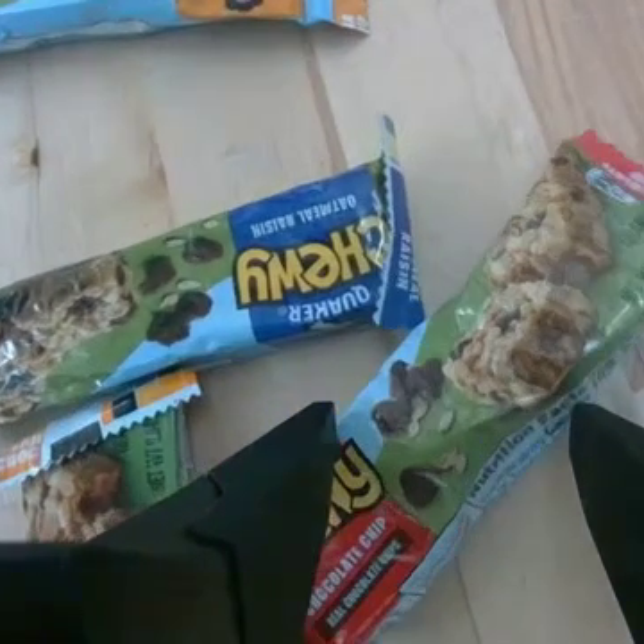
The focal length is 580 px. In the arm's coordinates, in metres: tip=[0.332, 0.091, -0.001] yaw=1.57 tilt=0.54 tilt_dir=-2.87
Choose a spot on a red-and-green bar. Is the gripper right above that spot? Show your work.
Red-and-green bar: at (530, 340)
Going straight down, the gripper lands at: (454, 426)
Gap right in the picture ≈ 0.014 m
Gap up in the picture ≈ 0.015 m
Picture right, in the arm's axes = (cos(yaw), sin(yaw)) = (cos(1.57), sin(1.57)) = (0.001, 1.000)
Picture up, in the arm's axes = (-sin(yaw), cos(yaw)) = (-1.000, 0.001)
Move = gap right * picture right + gap up * picture up = 0.014 * (0.001, 1.000) + 0.015 * (-1.000, 0.001) = (-0.015, 0.014) m
Target = tip + move = (0.332, 0.091) + (-0.015, 0.014) = (0.317, 0.105) m
Length of the move = sqrt((-0.015)^2 + 0.014^2) = 0.021 m
Lined up (within 0.02 m)? 0.021 >= 0.02, so no
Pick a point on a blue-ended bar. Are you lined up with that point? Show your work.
Blue-ended bar: at (156, 306)
Going straight down, the gripper lands at: (454, 426)
Gap right in the picture ≈ -0.061 m
Gap up in the picture ≈ 0.024 m
Picture right, in the arm's axes = (cos(yaw), sin(yaw)) = (cos(1.57), sin(1.57)) = (0.001, 1.000)
Picture up, in the arm's axes = (-sin(yaw), cos(yaw)) = (-1.000, 0.001)
Move = gap right * picture right + gap up * picture up = -0.061 * (0.001, 1.000) + 0.024 * (-1.000, 0.001) = (-0.024, -0.061) m
Target = tip + move = (0.332, 0.091) + (-0.024, -0.061) = (0.308, 0.030) m
Length of the move = sqrt((-0.024)^2 + (-0.061)^2) = 0.066 m
Lined up (within 0.02 m)? 0.066 >= 0.02, so no
